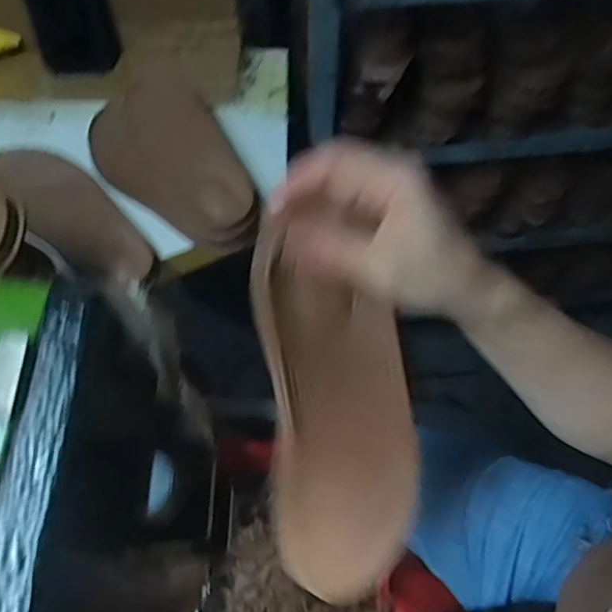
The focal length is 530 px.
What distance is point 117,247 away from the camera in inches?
20.89

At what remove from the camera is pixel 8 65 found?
0.706m

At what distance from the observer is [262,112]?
0.641 meters

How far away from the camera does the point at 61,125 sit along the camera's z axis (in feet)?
2.131

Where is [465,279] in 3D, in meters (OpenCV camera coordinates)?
(0.086, -0.013, 0.288)

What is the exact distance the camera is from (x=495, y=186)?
83.3 cm

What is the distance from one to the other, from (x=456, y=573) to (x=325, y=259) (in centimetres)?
45.2

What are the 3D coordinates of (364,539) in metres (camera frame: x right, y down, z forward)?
(0.039, 0.156, 0.338)

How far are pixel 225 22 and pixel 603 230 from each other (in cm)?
80.7

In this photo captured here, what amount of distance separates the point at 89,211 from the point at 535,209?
72.2cm

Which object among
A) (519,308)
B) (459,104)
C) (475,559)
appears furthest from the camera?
(459,104)

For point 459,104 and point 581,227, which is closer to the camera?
point 459,104

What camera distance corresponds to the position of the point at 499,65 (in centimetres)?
71.9

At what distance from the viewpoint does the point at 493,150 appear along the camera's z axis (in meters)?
0.792

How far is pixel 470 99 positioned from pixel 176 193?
0.408 metres

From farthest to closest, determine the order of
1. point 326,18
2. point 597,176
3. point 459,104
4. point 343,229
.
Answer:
1. point 597,176
2. point 459,104
3. point 326,18
4. point 343,229

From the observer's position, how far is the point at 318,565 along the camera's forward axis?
13.12 inches

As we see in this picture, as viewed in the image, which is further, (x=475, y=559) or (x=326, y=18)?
(x=326, y=18)

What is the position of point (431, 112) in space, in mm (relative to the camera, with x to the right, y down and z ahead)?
(166, -253, 734)

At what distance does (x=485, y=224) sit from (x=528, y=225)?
0.071 metres

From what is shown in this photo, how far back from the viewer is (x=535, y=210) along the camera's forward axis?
3.029 ft

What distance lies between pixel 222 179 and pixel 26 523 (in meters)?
0.479
